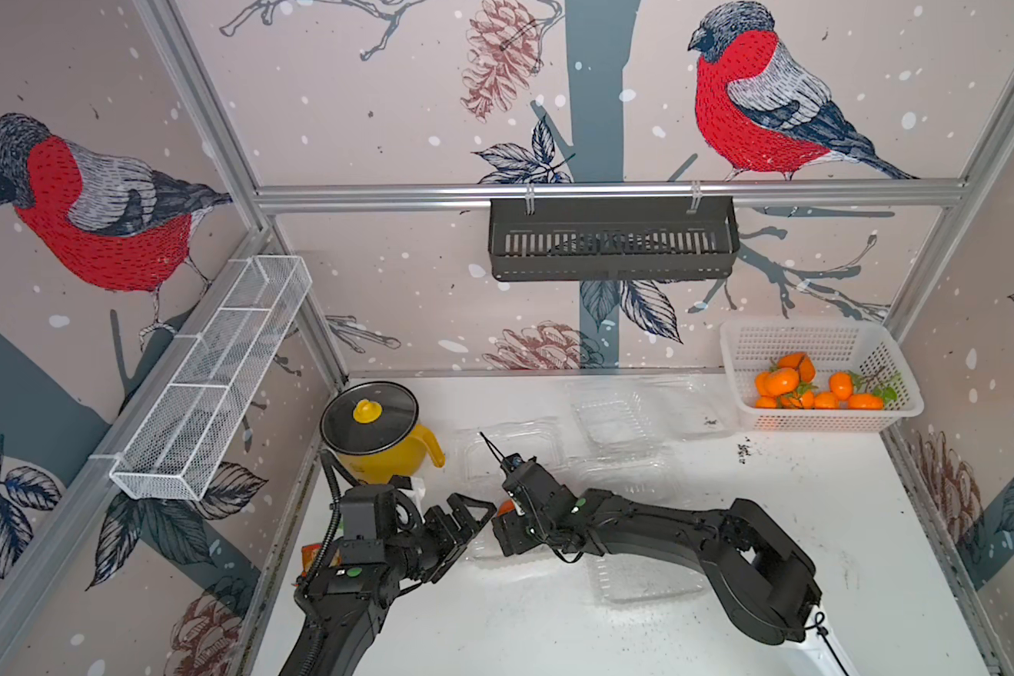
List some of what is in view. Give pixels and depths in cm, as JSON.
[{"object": "reddish orange right container", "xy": [802, 362], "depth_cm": 114.3}, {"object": "black hanging wire basket", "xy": [683, 237], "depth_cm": 95.6}]
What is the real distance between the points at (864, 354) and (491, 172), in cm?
85.1
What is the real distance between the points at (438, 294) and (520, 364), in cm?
23.9
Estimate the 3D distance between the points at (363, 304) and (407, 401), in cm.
26.1
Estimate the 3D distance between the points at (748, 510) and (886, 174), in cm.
71.1
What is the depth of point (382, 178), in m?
0.936
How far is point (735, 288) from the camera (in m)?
1.134
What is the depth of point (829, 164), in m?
0.935
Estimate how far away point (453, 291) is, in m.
1.129
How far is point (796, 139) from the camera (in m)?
0.913
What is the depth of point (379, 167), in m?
0.922
